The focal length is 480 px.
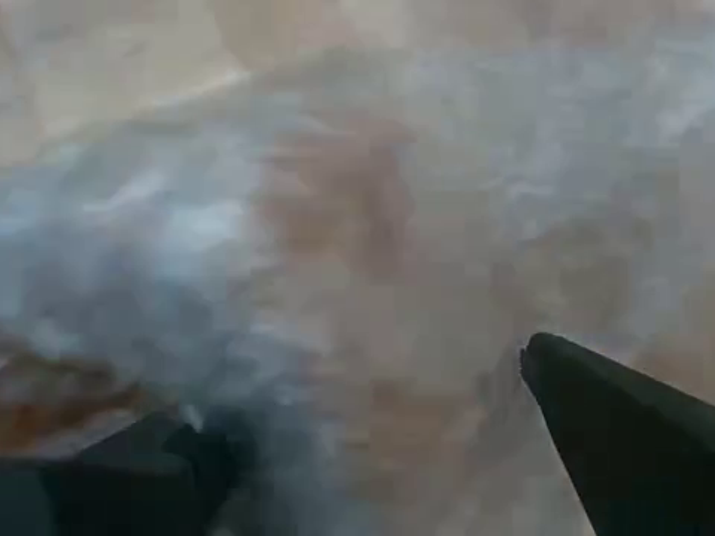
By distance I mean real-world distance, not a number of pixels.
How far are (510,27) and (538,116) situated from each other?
0.088 feet

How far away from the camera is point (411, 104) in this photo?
13.4cm

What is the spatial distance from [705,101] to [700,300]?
4.9 cm

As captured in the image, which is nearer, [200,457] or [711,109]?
[200,457]

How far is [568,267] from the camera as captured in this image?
0.12m

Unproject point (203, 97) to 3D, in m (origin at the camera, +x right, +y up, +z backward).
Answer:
(-0.046, 0.051, -0.146)

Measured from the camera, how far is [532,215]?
0.402 feet

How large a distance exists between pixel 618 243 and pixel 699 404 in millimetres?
57

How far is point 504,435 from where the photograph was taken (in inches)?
4.66

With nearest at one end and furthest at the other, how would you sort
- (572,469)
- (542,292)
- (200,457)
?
(200,457), (572,469), (542,292)

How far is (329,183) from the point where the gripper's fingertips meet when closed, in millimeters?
55

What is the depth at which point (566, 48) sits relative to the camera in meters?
0.12

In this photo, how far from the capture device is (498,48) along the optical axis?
0.426 ft

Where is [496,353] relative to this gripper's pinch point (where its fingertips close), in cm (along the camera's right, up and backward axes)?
(2.3, -0.3, -1.3)

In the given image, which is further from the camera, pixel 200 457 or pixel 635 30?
pixel 635 30

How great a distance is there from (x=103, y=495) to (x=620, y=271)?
117mm

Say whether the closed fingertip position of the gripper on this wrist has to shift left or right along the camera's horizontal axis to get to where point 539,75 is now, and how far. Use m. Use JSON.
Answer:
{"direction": "right", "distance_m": 0.036}

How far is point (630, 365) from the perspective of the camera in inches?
4.51

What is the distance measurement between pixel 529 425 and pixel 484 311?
30 mm

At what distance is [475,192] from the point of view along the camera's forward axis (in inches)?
4.98

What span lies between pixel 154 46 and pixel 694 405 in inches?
6.55

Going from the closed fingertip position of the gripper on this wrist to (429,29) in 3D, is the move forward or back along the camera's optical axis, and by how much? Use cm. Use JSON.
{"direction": "forward", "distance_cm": 2.7}

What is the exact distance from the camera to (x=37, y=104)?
155mm

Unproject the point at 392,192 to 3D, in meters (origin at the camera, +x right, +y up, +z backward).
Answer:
(0.010, 0.021, -0.133)

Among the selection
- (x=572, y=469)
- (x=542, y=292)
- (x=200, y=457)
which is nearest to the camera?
(x=200, y=457)

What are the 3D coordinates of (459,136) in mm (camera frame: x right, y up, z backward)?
(28, 35, -130)

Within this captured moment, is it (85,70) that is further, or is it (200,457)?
(85,70)
